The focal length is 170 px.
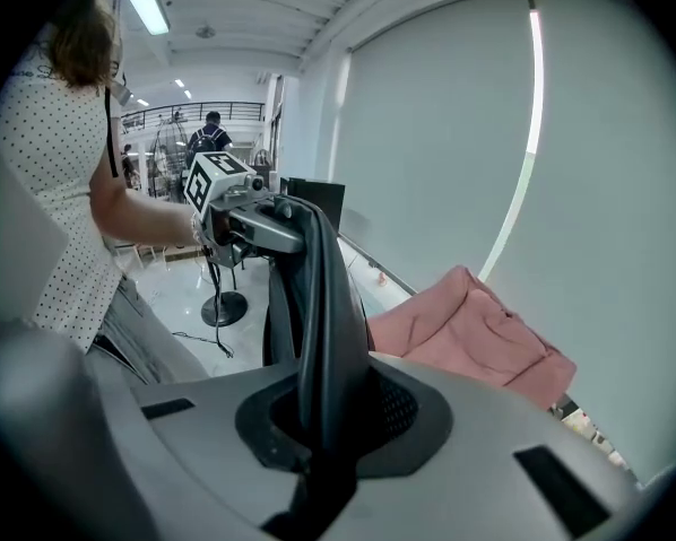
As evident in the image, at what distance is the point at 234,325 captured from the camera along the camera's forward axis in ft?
3.959

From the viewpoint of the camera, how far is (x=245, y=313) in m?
1.322

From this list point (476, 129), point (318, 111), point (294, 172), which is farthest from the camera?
point (294, 172)

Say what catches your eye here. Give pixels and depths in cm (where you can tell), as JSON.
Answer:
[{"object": "pink seat", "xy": [470, 329], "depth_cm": 51.3}, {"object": "black strap", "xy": [319, 307]}]

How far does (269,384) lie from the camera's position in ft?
0.207

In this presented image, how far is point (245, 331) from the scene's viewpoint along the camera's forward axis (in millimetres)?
1182

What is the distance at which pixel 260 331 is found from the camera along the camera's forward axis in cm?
120.8

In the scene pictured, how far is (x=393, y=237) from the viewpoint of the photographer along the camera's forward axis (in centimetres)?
112.0

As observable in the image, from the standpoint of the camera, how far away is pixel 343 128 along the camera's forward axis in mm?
1339

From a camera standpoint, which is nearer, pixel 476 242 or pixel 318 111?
pixel 476 242

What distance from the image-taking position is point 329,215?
1.149 m

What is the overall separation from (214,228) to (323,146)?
1.776 meters

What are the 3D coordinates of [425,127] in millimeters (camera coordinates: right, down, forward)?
(472, -799, 707)

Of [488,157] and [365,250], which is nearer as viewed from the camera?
[488,157]

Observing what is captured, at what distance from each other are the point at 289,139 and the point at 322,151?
46.94 inches

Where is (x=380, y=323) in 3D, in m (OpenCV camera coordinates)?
(0.172, 0.219, 0.672)

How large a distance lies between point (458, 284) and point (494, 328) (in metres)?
0.222

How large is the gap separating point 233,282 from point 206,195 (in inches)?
65.73
